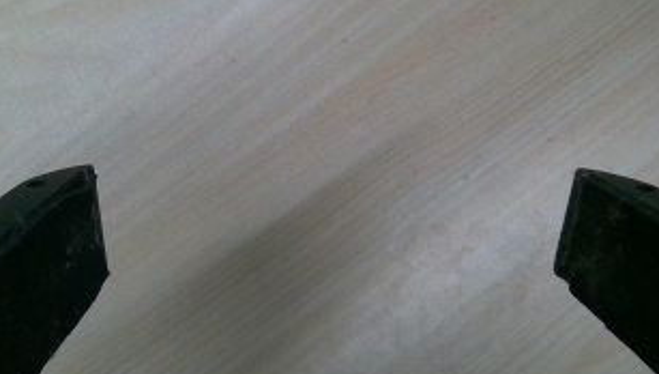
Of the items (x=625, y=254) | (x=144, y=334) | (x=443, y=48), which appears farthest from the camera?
(x=443, y=48)

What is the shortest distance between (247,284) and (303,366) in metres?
0.031

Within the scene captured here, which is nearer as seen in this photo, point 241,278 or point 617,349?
point 241,278

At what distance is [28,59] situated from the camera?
0.141 meters

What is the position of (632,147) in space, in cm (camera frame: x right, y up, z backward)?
(10.9, 1.4, -17.5)

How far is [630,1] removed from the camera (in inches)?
7.06

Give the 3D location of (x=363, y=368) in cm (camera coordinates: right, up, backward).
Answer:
(1.1, -5.9, -15.2)

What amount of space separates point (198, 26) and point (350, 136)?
0.204ft

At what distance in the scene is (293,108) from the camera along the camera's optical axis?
0.154 metres

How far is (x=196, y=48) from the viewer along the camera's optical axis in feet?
0.492

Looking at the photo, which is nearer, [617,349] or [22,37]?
[22,37]

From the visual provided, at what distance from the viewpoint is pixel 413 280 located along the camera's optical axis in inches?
6.18

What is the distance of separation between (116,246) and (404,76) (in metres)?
0.110

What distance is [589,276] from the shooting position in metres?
0.091

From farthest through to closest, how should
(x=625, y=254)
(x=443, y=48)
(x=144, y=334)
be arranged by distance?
(x=443, y=48) > (x=144, y=334) > (x=625, y=254)

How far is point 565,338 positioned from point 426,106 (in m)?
0.093

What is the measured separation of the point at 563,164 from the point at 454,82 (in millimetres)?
49

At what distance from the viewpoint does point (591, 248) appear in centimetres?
9.0

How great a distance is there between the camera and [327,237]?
15.3cm

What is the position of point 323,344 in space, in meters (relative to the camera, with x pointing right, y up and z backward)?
(-0.002, -0.051, -0.150)

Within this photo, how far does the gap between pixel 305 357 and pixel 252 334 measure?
0.74 inches

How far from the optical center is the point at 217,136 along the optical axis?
0.149 metres

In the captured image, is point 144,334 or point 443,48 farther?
point 443,48
